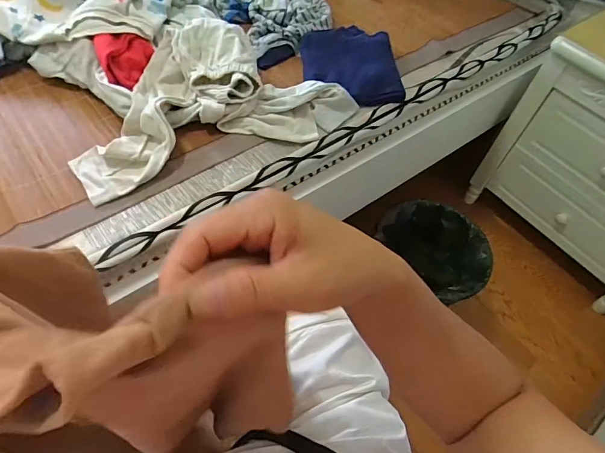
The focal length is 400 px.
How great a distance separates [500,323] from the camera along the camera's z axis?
3.163 feet

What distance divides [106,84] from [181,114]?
0.119 meters

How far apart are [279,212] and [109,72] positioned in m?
0.562

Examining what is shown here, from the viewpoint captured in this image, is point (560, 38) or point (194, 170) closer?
point (194, 170)

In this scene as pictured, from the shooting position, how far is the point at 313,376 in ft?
1.567

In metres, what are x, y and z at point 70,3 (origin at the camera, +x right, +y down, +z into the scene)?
(-0.393, -0.378, 0.677)

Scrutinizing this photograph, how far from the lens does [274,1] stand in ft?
2.557

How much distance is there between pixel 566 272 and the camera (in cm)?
101.2

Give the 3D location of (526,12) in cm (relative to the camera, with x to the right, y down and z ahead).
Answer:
(51.3, -48.9, 91.2)

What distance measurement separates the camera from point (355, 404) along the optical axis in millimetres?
479

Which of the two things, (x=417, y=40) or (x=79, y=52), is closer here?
(x=79, y=52)

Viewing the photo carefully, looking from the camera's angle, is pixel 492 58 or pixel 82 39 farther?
pixel 492 58

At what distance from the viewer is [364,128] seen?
2.217 ft

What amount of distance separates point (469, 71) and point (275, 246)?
0.724 meters

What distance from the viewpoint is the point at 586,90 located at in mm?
797

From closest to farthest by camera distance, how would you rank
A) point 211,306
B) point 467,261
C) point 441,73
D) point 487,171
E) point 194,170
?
point 211,306, point 194,170, point 441,73, point 467,261, point 487,171

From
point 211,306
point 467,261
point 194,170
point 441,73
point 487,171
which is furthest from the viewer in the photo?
point 487,171

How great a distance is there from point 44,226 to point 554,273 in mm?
1108

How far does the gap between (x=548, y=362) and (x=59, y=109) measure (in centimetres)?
111.7

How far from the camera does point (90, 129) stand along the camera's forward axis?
2.090 feet

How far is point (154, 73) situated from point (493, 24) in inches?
28.70

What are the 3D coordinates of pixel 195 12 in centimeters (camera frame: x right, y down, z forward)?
(-20.2, -40.4, 75.2)

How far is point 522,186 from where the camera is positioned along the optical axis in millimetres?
1018
